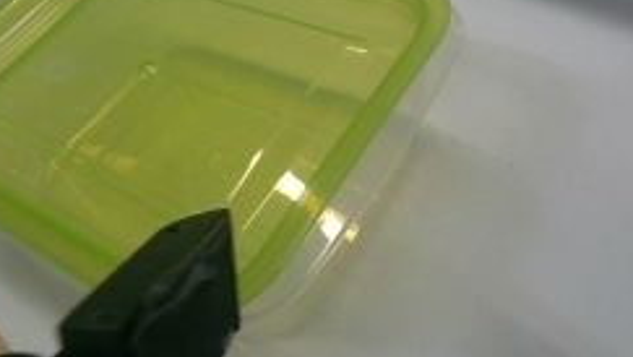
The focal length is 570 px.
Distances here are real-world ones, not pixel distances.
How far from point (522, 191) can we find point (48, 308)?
6.11 inches

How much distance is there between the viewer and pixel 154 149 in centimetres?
21.7

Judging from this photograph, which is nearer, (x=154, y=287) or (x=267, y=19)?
(x=154, y=287)

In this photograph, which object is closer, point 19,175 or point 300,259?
point 300,259

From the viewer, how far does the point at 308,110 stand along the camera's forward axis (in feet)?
0.68

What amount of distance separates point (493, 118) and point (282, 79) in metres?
0.08

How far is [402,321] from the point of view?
0.15 meters

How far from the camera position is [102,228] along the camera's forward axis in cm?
20.4

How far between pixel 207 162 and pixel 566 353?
13.4 cm

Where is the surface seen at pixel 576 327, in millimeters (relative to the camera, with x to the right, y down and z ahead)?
(67, 38, 136)

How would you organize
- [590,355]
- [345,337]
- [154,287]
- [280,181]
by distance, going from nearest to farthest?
[154,287], [590,355], [345,337], [280,181]

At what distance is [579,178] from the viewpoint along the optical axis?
15.9 centimetres

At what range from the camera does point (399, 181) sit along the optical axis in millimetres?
178

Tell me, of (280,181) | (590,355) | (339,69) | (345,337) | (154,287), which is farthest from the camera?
(339,69)

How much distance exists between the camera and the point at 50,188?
220mm

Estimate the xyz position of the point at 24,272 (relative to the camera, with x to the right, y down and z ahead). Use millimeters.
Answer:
(-98, 32, 206)

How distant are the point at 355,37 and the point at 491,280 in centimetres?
11.0

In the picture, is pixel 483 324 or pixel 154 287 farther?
pixel 483 324

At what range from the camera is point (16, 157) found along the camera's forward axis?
232 mm

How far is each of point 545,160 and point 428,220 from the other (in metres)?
0.04

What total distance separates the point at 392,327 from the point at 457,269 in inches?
0.96

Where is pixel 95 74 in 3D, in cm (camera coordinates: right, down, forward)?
(-8.8, -4.2, 24.7)

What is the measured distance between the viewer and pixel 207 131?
215mm
